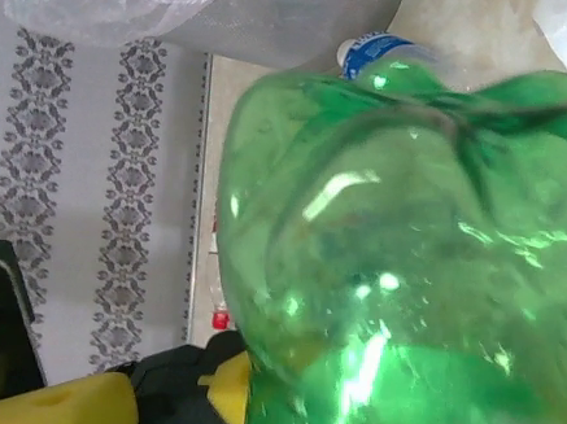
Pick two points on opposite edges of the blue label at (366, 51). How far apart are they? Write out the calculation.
Actual size ≈ 5.0 cm
Opposite edges: (343, 66), (395, 35)
Size in the image = √((395 − 343)² + (66 − 35)²) = 61 px
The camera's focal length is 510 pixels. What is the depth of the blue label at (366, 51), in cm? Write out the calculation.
Depth = focal length × actual size ÷ size in the image = 510 × 5.0 ÷ 61 = 41.8 cm
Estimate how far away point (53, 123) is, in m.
0.707
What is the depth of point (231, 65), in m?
0.719
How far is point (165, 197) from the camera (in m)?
0.810
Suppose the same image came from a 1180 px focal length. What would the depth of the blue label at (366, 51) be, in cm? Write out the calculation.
Depth = focal length × actual size ÷ size in the image = 1180 × 5.0 ÷ 61 = 96.7 cm
